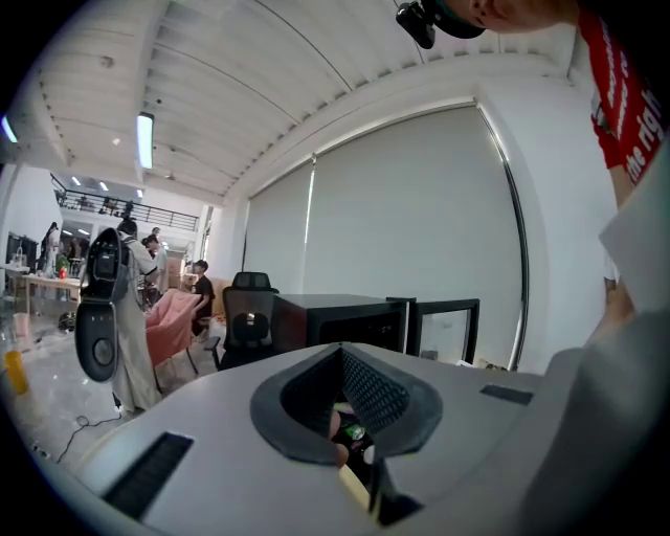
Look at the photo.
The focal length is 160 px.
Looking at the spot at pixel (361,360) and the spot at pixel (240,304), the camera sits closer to the spot at pixel (361,360).
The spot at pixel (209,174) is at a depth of 2242 millimeters.
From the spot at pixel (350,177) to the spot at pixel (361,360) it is 1554 millimeters.
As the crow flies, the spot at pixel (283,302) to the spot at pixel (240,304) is 1086 millimeters.
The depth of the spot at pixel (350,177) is 1361 millimeters.
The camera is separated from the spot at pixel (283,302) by 476 millimeters.
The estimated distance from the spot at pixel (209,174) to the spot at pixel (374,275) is 3385 millimeters.
